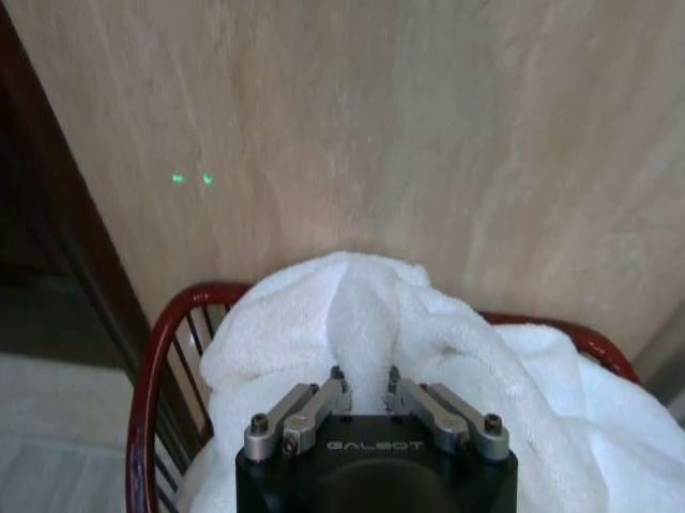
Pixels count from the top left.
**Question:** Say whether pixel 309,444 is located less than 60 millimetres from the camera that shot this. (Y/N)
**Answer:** N.

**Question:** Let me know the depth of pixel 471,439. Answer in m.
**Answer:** 0.126 metres.

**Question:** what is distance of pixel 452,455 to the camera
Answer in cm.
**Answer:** 12.2 centimetres.

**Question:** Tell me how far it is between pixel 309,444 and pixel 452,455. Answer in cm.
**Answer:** 5.1 centimetres.

